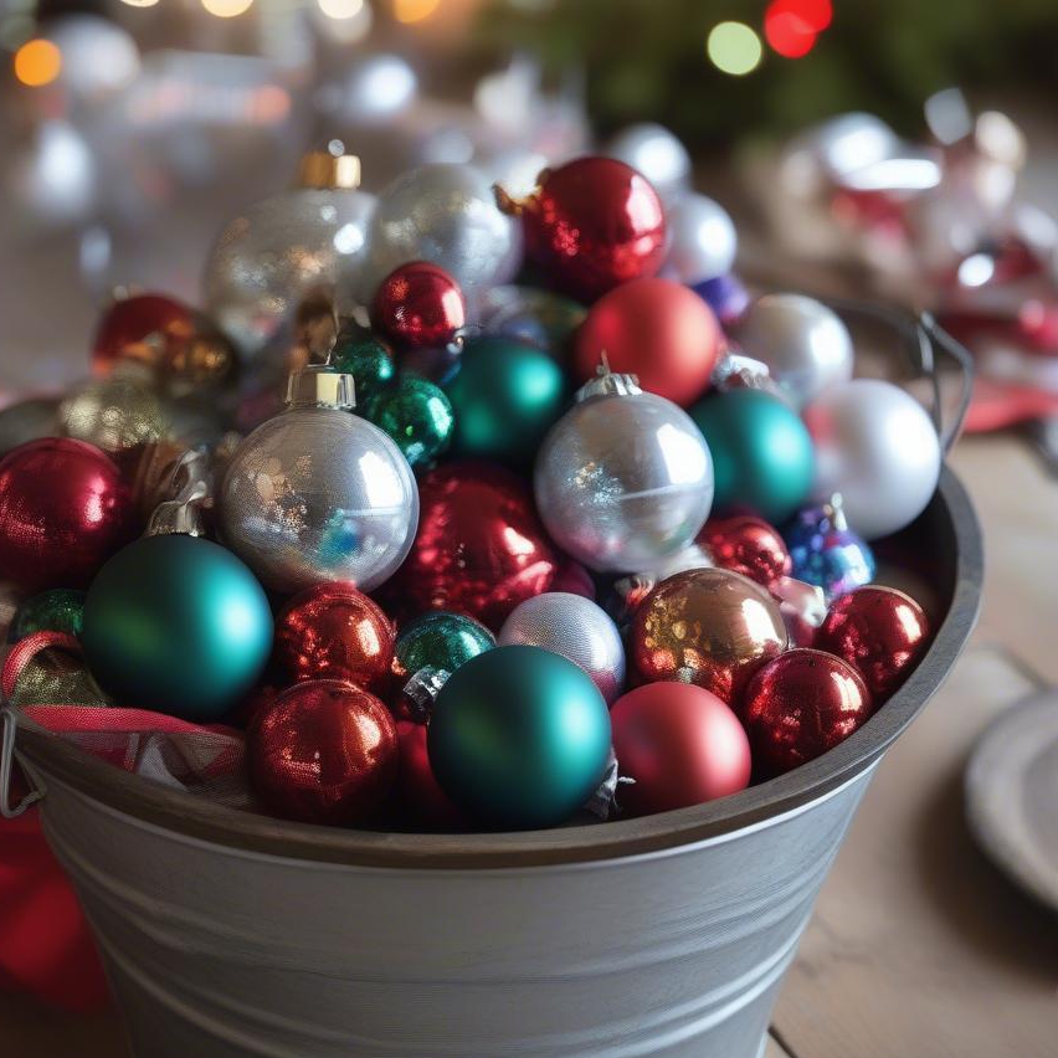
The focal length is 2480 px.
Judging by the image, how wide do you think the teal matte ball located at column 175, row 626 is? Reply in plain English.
The span of the teal matte ball located at column 175, row 626 from edge to edge is 61 millimeters.

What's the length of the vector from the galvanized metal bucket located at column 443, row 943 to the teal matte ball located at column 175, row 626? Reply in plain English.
As the crow flies, the galvanized metal bucket located at column 443, row 943 to the teal matte ball located at column 175, row 626 is 133 millimeters.

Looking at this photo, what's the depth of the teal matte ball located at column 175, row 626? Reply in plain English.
The teal matte ball located at column 175, row 626 appears at a camera distance of 786 millimeters.

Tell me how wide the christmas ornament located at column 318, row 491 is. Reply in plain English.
Edge to edge, the christmas ornament located at column 318, row 491 spans 66 millimeters.

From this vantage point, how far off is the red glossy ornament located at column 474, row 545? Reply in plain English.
The red glossy ornament located at column 474, row 545 is at a depth of 853 millimeters.

